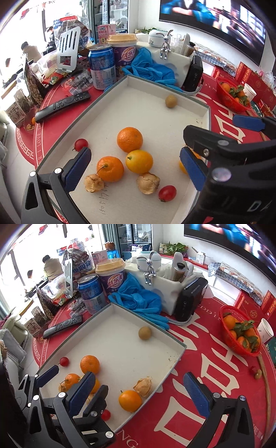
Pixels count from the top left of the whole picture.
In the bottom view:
Along the viewing direction, how far away is the purple cup at column 112, row 275, in centimetres? Digits only.
=> 22.0
how far away is the spot at pixel column 99, row 341 from the blue can at column 91, row 293
[centimetres] Digits only.
=> 12.3
How far do you reckon the physalis at column 143, row 386 is from the purple cup at column 112, row 275, in centimetres? Digits only.
=> 25.3
The remote at column 63, row 326 and the spot at pixel column 134, row 281: distance, in centimetres? Digits only.
=> 23.8
need distance the spot at pixel column 115, row 408 to the spot at pixel column 137, row 251
[centimetres] Digits only.
=> 223.4
